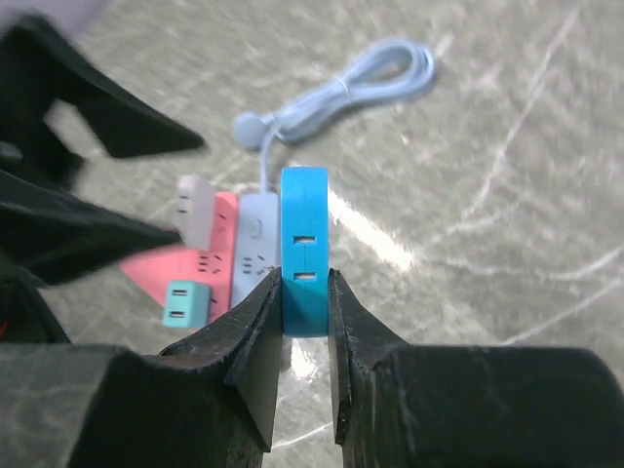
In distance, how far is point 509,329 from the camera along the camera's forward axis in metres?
0.320

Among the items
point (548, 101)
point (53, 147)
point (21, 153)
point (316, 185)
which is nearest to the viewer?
point (316, 185)

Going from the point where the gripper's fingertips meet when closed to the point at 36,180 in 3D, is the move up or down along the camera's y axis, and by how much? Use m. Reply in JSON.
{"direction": "up", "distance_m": 0.048}

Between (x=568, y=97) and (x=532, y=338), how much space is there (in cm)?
22.4

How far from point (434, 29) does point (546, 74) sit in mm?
124

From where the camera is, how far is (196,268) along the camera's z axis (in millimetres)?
375

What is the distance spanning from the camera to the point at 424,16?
41.8 centimetres

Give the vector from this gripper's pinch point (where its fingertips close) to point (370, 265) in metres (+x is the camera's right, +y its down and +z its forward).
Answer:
(0.055, 0.014, 0.216)

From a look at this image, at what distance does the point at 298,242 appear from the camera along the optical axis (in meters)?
0.132

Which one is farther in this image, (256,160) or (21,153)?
(256,160)

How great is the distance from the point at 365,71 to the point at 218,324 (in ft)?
1.163

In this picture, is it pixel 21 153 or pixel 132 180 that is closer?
pixel 21 153

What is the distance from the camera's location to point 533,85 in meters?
0.366

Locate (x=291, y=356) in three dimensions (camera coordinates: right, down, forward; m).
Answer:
(-0.007, 0.031, 0.095)

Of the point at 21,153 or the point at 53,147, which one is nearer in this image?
the point at 21,153

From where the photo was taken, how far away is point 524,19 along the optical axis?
38.5 centimetres

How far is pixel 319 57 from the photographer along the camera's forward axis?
17.41 inches

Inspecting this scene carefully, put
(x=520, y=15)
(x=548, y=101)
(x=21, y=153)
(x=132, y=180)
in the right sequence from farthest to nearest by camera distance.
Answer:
(x=132, y=180) > (x=520, y=15) > (x=548, y=101) > (x=21, y=153)

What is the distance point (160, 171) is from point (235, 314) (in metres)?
0.414

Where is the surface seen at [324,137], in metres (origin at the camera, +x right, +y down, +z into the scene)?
(0.005, -0.101, 0.414)

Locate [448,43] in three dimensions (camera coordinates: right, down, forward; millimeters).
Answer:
(137, -199, 401)

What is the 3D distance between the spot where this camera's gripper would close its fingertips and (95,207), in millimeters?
129

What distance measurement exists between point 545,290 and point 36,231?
1.186 feet

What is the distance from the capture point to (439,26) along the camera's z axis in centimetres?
41.0

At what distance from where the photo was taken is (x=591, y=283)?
312 millimetres

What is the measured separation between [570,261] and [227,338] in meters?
0.332

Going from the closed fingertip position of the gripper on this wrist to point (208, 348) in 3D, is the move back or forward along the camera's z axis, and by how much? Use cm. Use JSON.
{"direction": "back", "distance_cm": 7.3}
